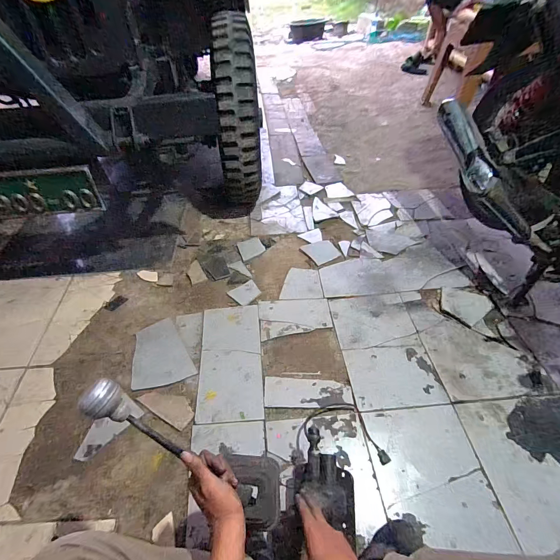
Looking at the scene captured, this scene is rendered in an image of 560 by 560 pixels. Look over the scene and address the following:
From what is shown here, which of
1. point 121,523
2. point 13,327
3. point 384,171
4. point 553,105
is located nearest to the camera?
point 121,523

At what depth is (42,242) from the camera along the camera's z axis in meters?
1.30

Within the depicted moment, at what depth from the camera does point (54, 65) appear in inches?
33.86

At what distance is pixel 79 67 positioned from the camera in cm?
89.6

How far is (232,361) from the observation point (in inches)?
36.87

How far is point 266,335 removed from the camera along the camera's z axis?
3.283 ft

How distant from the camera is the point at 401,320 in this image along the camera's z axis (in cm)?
102.9

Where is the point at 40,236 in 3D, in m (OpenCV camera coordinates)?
(-1.059, -0.191, 1.314)

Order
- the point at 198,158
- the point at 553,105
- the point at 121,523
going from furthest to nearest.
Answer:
the point at 198,158 > the point at 553,105 > the point at 121,523

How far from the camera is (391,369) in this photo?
0.91 m

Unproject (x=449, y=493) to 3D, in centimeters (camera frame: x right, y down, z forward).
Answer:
(37.1, 47.2, 69.3)

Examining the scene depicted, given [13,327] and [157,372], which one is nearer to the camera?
[157,372]

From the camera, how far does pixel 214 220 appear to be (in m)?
1.38

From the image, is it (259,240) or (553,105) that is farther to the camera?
(259,240)

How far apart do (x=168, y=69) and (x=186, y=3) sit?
19.5 centimetres

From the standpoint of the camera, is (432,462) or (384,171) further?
(384,171)

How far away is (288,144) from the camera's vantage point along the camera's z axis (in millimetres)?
1833

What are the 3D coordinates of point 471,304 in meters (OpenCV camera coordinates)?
(0.619, 0.081, 1.055)

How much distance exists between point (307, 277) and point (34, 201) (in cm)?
89.0

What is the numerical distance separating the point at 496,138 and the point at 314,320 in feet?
2.42

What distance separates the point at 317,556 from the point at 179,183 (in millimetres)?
1429

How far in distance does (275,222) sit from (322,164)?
21.77 inches

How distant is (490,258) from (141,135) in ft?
4.72
